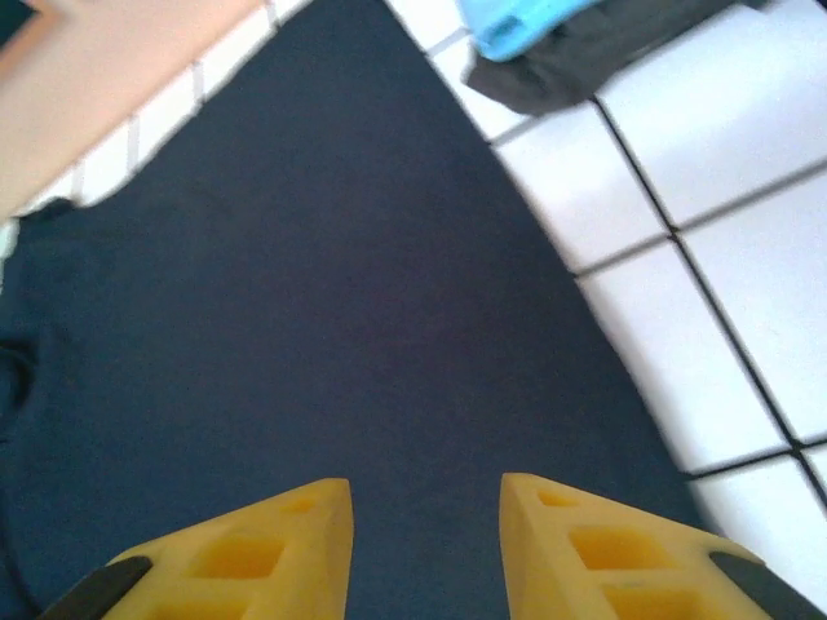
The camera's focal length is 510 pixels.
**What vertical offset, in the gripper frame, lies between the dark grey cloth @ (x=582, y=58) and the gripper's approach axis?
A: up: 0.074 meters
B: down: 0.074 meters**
A: up: 0.074 meters

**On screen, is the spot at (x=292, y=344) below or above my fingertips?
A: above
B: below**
A: above

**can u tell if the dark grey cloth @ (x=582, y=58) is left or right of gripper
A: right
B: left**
A: right

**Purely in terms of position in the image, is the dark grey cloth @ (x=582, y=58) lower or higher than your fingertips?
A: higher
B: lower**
A: higher

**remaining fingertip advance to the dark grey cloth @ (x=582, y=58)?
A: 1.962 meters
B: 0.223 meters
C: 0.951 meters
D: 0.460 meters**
B: 0.223 meters

